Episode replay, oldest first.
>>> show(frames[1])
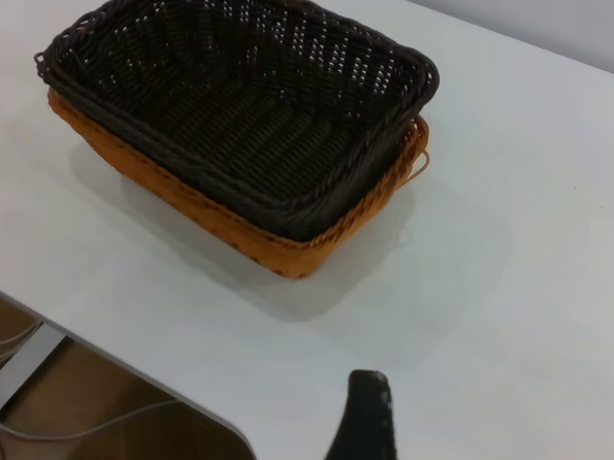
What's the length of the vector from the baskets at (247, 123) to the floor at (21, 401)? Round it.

1.05 meters.

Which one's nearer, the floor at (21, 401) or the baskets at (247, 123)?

The baskets.

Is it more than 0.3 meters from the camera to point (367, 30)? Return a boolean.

True

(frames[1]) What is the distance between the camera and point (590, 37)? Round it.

0.74 meters.

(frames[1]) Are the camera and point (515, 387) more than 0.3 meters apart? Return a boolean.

True

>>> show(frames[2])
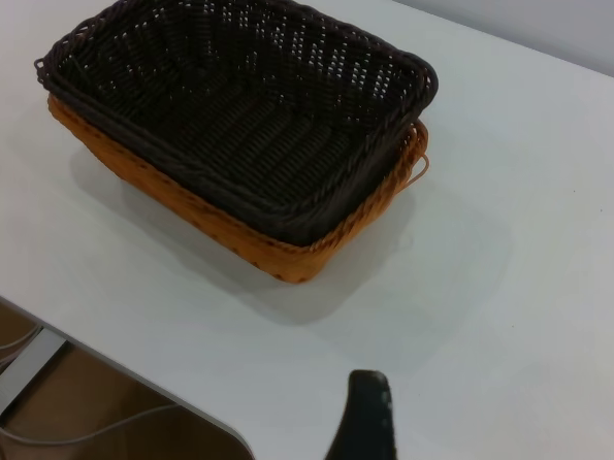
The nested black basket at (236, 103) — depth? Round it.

0.67 meters.

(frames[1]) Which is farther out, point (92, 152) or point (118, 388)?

Point (118, 388).

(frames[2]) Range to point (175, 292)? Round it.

0.55 meters.

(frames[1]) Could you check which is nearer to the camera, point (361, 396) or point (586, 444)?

Point (361, 396).

